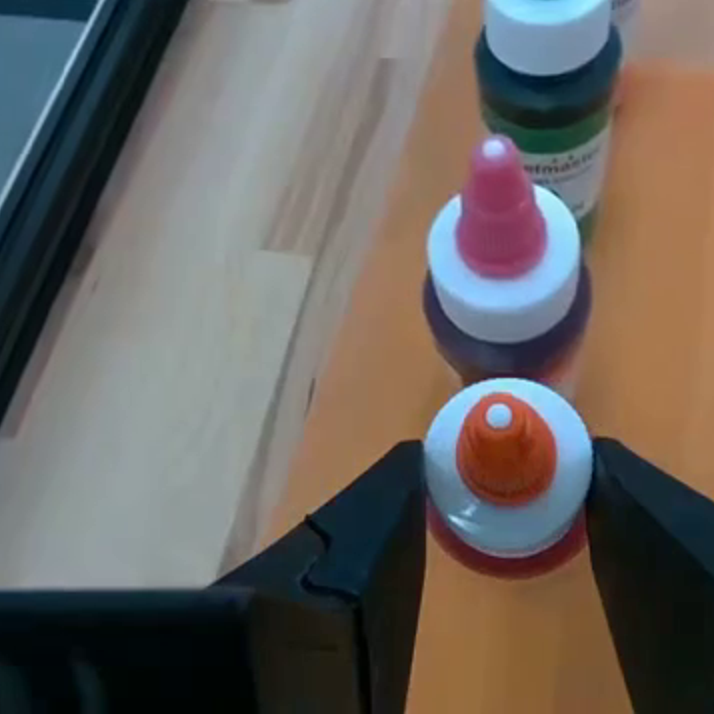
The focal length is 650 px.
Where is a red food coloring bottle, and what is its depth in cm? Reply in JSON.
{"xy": [497, 459], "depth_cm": 9.1}
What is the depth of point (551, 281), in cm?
11.7
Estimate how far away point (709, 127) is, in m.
0.224
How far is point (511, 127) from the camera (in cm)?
15.7
